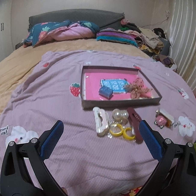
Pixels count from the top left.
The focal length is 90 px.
<question>Give me the depth of the purple blanket near (43, 96). (Unit: cm) Leave out the unit.</question>
<answer>29.8</answer>
<question>Please tell me the depth of point (59, 45) as seen from the camera. (Unit: cm) Leave out the unit.</question>
<answer>84.7</answer>
<question>Can you tell if the small pink charm near (160, 120) is closer to the camera than point (118, 158)? True or false?</question>
<answer>false</answer>
<question>For the log: distance between the dark red hair clip near (135, 123) and the small blue box near (106, 91)? (Unit: cm) Leave out the unit.</question>
<answer>14.6</answer>
<question>Compare the frilly bow near (136, 89) with the dark red hair clip near (135, 123): which one is closer to the camera?</question>
<answer>dark red hair clip</answer>
<question>Give the depth of the small blue box near (106, 91) relative to the camera. (Unit: cm) Leave out the unit.</question>
<answer>31.3</answer>
<question>I want to know how far the white hair clip near (100, 122) is from the camera. (Unit: cm) Leave out the unit.</question>
<answer>22.8</answer>
